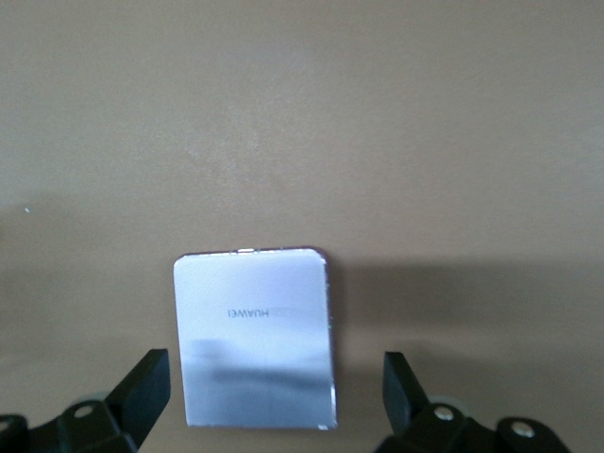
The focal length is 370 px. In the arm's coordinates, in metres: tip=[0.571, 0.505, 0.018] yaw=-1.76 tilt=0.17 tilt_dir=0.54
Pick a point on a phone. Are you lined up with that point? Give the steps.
Phone: at (256, 334)
Going straight down, the gripper lands at: (284, 352)
Gap right in the picture ≈ -0.014 m
Gap up in the picture ≈ 0.009 m
Picture right, in the arm's axes = (cos(yaw), sin(yaw)) = (cos(-1.76), sin(-1.76)) = (-0.188, -0.982)
Picture up, in the arm's axes = (-sin(yaw), cos(yaw)) = (0.982, -0.188)
Move = gap right * picture right + gap up * picture up = -0.014 * (-0.188, -0.982) + 0.009 * (0.982, -0.188) = (0.011, 0.012) m
Goal = tip + move = (0.571, 0.505) + (0.011, 0.012) = (0.582, 0.517) m
Distance to move = sqrt(0.011^2 + 0.012^2) = 0.016 m
Lined up (within 0.02 m)? 0.016 < 0.02, so yes
